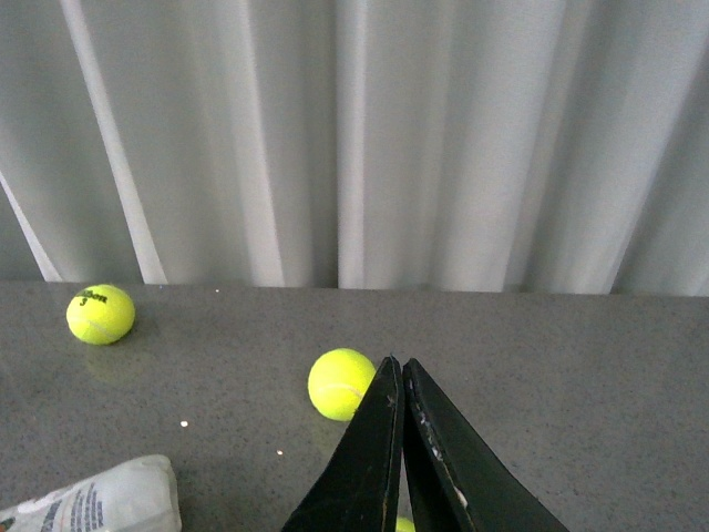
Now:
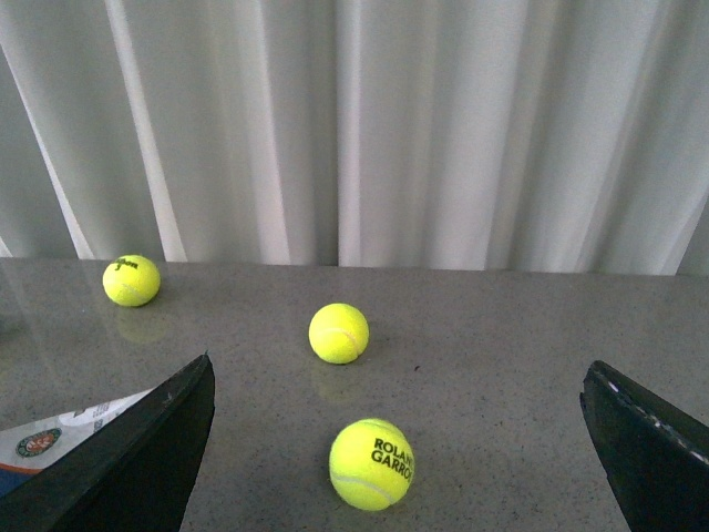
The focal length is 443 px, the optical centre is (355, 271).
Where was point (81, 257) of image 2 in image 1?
[47, 279]
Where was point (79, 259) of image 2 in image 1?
[44, 282]
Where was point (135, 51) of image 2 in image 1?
[95, 46]
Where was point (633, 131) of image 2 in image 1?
[676, 138]
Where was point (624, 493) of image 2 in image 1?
on the gripper
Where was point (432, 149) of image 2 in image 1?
[446, 158]
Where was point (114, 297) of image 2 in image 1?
[81, 336]
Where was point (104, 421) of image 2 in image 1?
[60, 508]
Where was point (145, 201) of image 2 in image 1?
[118, 216]
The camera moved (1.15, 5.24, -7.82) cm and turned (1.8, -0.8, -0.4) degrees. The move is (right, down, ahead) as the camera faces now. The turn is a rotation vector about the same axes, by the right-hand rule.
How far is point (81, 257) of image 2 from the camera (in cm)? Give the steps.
Match in image 1: (47, 279)
Lens distortion: small
Without the rotation = (47, 279) rotated by (-1.8, 0.8, 0.4) degrees = (56, 291)
Disparity in y = 291 - 257 = 34 px
Pixels from centre = 291 - 271 = 20 px
Depth = (focal length * move down - pixels from centre * move ahead) / disparity = (443 * 5.24 - 20 * (-7.82)) / 34 = (2321.32 - (-156.4)) / 34 = 2477.72 / 34 = 72.9 cm
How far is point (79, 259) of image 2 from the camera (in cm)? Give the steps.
Match in image 1: (44, 282)
Lens distortion: small
Without the rotation = (44, 282) rotated by (-1.8, 0.8, 0.4) degrees = (53, 294)
Disparity in y = 294 - 259 = 35 px
Pixels from centre = 294 - 271 = 23 px
Depth = (focal length * move down - pixels from centre * move ahead) / disparity = (443 * 5.24 - 23 * (-7.82)) / 35 = (2321.32 - (-179.86)) / 35 = 2501.18 / 35 = 71.5 cm
